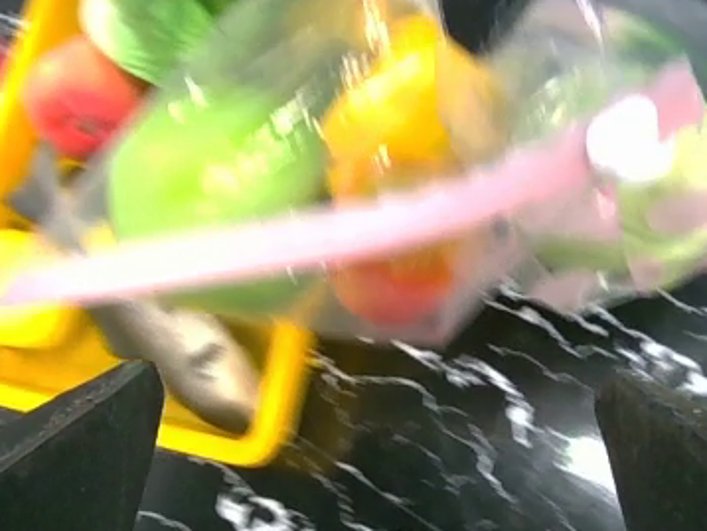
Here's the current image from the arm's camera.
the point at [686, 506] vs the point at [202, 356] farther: point at [202, 356]
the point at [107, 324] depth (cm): 46.2
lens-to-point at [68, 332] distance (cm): 47.2
